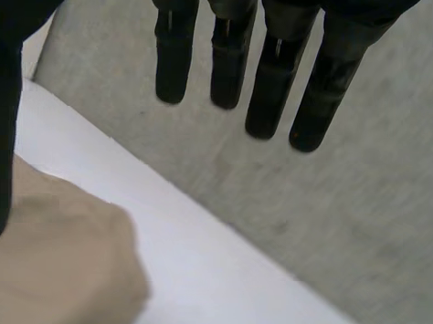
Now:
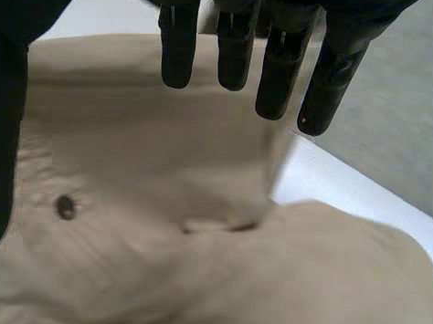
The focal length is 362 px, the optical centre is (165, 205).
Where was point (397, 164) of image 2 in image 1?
[172, 159]
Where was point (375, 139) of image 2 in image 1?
[157, 137]
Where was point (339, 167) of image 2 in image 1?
[129, 160]
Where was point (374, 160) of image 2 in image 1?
[157, 155]
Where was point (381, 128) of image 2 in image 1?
[160, 128]
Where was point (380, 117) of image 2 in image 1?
[159, 119]
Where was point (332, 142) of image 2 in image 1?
[125, 138]
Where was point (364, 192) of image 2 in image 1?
[144, 181]
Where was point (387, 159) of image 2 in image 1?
[165, 154]
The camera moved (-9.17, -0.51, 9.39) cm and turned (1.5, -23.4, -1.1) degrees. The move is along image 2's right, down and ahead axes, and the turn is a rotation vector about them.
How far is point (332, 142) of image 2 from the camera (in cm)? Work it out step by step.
Same point in image 1: (125, 138)
Lens distortion: small
Corrected for the turn = (125, 138) rotated by (-1.5, 23.4, 1.1) degrees = (277, 146)
Disparity in x = 277 − 332 = -55 px
Pixels from centre = 277 − 165 = 112 px
Depth = (focal length × move right − pixels from centre × move ahead) / disparity = (362 × (-9.17) − 112 × 9.39) / (-55) = (-3319.54 − 1051.68) / (-55) = -4371.22 / (-55) = 79.5 cm
